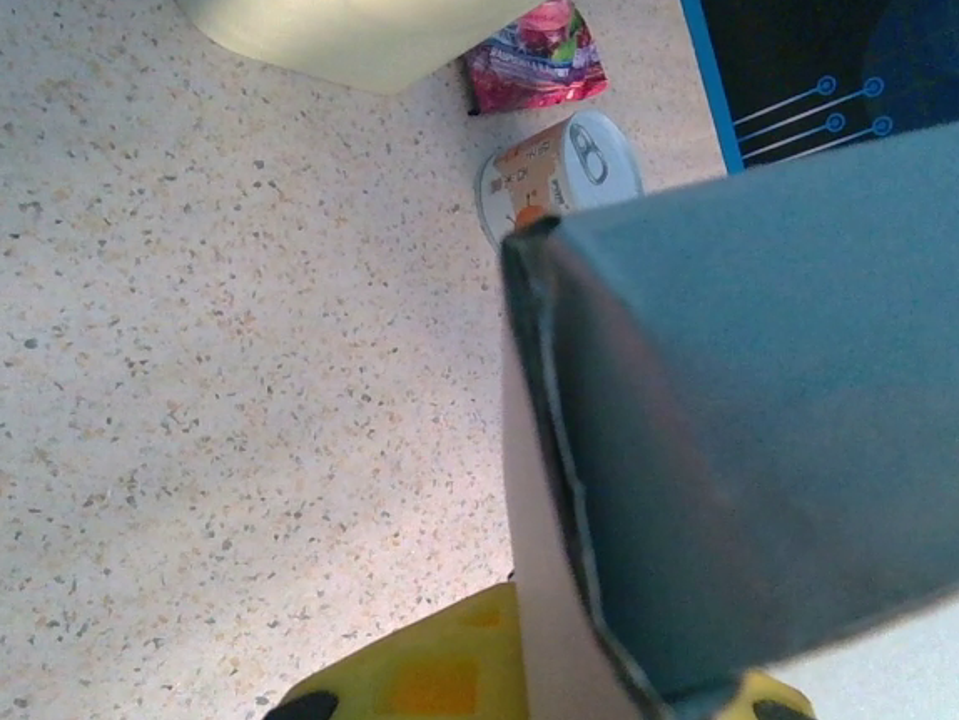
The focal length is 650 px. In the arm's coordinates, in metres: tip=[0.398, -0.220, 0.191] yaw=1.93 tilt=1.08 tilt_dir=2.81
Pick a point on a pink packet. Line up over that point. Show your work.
Pink packet: at (533, 59)
Spot straight below the gripper: (118, 594)
Offset right in the image ≈ 0.156 m
Offset up in the image ≈ 0.294 m
Image right, in the arm's axes = (cos(yaw), sin(yaw)) = (cos(1.93), sin(1.93)) = (-0.352, 0.936)
Image up, in the arm's axes = (-sin(yaw), cos(yaw)) = (-0.936, -0.352)
Move = offset right × image right + offset up × image up = 0.156 × (-0.352, 0.936) + 0.294 × (-0.936, -0.352) = (-0.330, 0.043) m
New position = tip + move = (0.398, -0.220) + (-0.330, 0.043) = (0.068, -0.177) m
Distance to move = √((-0.330)² + 0.043²) = 0.333 m
Lined up before the move (within 0.02 m)? 0.333 ≥ 0.02, so no
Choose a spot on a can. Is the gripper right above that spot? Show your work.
Can: at (560, 169)
Spot straight below the gripper: (118, 594)
Offset right in the image ≈ 0.144 m
Offset up in the image ≈ 0.200 m
Image right, in the arm's axes = (cos(yaw), sin(yaw)) = (cos(1.93), sin(1.93)) = (-0.352, 0.936)
Image up, in the arm's axes = (-sin(yaw), cos(yaw)) = (-0.936, -0.352)
Move = offset right × image right + offset up × image up = 0.144 × (-0.352, 0.936) + 0.200 × (-0.936, -0.352) = (-0.238, 0.064) m
New position = tip + move = (0.398, -0.220) + (-0.238, 0.064) = (0.160, -0.156) m
Distance to move = √((-0.238)² + 0.064²) = 0.246 m
Lined up (within 0.02 m)? 0.246 ≥ 0.02, so no
